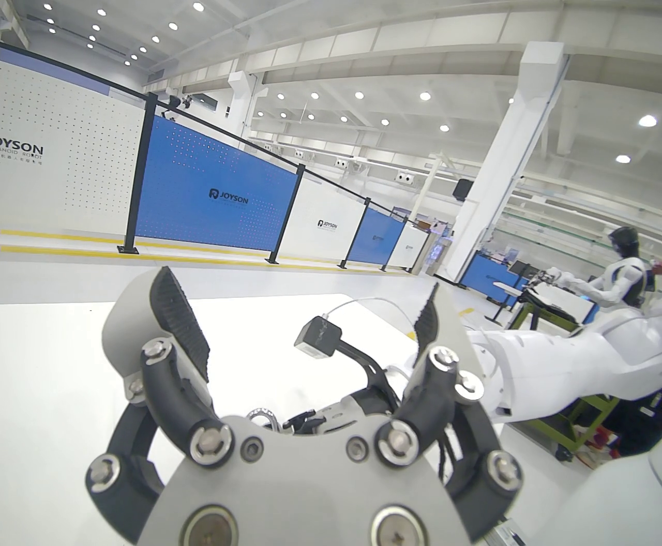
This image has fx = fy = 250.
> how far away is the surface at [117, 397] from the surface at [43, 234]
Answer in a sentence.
The actual distance between the surface at [43, 234] and the surface at [117, 397] is close to 7.5 ft.
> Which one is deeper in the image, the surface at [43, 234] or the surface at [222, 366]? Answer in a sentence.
When the surface at [222, 366] and the surface at [43, 234] are compared by camera distance, the farther is the surface at [43, 234].
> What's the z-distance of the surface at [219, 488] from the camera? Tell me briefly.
The surface at [219, 488] sits 0.2 ft from the camera.
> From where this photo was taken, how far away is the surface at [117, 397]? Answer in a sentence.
The estimated depth of the surface at [117, 397] from the camera is 1.0 ft.
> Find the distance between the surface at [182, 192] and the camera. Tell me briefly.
The surface at [182, 192] is at a depth of 6.8 ft.
